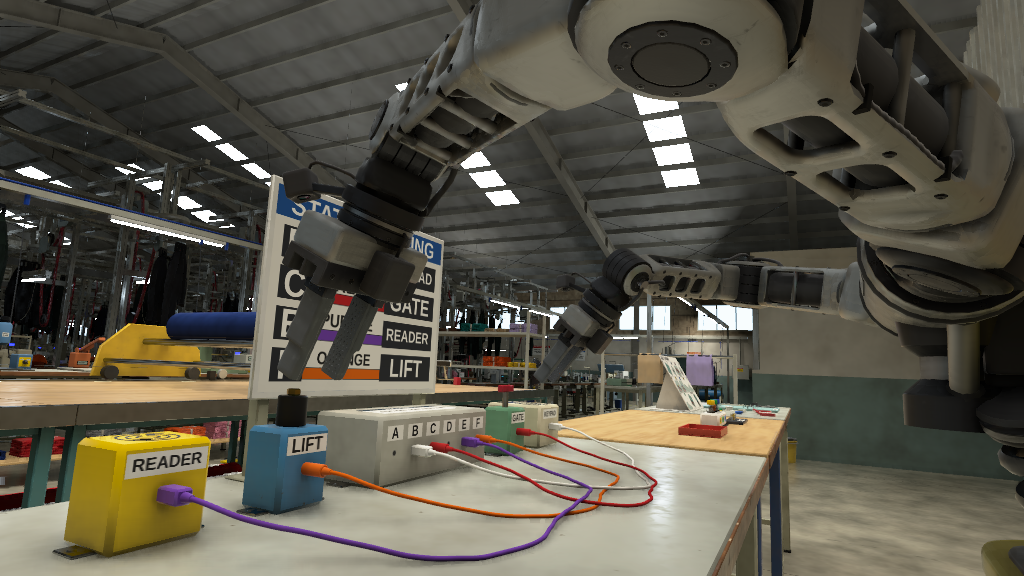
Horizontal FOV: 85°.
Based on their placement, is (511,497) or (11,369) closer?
(511,497)

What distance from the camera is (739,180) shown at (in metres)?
15.019

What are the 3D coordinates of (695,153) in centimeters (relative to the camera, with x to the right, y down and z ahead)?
(468.9, -343.7, 1441.6)

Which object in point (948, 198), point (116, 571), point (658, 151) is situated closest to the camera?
point (948, 198)

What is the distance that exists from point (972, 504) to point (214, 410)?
20.129 feet

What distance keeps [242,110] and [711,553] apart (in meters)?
17.388

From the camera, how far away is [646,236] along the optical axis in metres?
18.618

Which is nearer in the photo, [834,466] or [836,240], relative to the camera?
[834,466]

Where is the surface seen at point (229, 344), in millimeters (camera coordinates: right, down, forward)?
(-1537, 307, 3070)

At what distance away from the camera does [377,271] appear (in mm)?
446

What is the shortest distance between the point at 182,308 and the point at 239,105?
7.464m

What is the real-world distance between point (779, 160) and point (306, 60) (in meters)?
15.381

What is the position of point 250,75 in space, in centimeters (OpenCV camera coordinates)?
(-674.6, -548.2, 1455.4)

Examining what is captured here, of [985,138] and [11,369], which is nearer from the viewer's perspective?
[985,138]

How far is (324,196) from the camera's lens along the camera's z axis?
0.899m

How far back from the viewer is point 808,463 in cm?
708.9

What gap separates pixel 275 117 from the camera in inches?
632.77

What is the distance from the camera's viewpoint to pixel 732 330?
20.403 m

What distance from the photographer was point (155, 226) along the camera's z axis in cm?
576.2

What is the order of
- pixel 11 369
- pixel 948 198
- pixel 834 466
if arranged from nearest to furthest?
1. pixel 948 198
2. pixel 11 369
3. pixel 834 466

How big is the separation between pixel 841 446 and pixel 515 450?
763.9 cm

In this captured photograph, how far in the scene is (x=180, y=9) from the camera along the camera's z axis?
12419 mm

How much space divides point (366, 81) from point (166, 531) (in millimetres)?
14937
